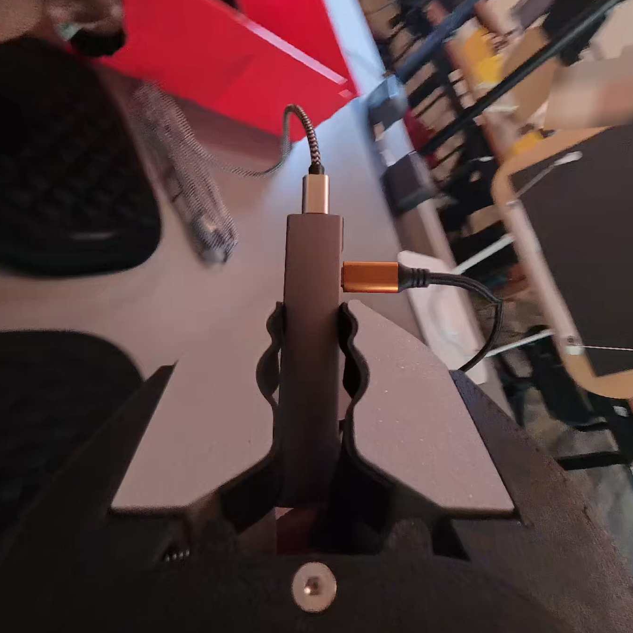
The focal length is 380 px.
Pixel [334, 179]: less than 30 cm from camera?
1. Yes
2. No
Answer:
2.
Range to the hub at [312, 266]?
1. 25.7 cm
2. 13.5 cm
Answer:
2.
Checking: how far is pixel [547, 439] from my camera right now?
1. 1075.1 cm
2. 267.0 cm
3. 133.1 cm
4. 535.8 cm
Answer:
2.
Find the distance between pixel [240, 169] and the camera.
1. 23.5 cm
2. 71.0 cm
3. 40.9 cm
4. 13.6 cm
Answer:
3.
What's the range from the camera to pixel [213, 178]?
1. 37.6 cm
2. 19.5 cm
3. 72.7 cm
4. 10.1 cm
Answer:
1.
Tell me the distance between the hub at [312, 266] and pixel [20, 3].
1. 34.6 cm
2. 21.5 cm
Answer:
2.
